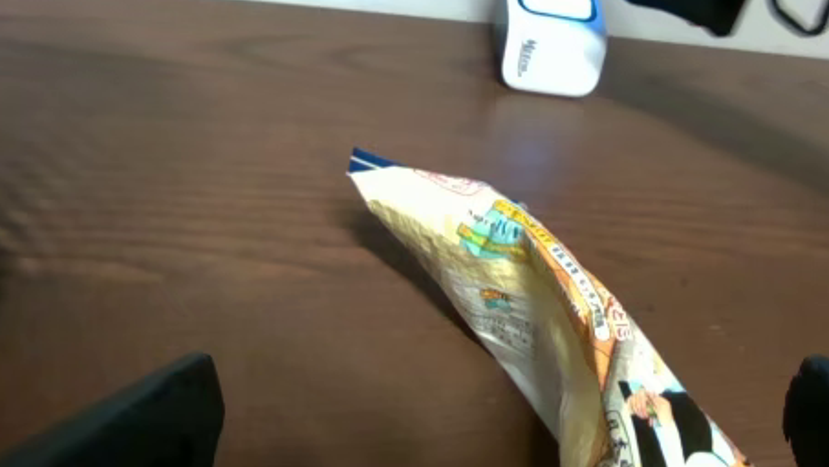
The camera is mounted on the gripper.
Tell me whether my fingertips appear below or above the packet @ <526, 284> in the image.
Below.

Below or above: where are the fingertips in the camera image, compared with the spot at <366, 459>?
Above.

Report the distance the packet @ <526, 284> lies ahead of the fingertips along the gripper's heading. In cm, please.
About 12.9 centimetres.

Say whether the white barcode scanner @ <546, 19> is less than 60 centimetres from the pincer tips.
Yes.

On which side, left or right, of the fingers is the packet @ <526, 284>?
Right.

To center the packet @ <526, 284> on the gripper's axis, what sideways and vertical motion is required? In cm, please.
1.1 centimetres right, 7.4 centimetres down.

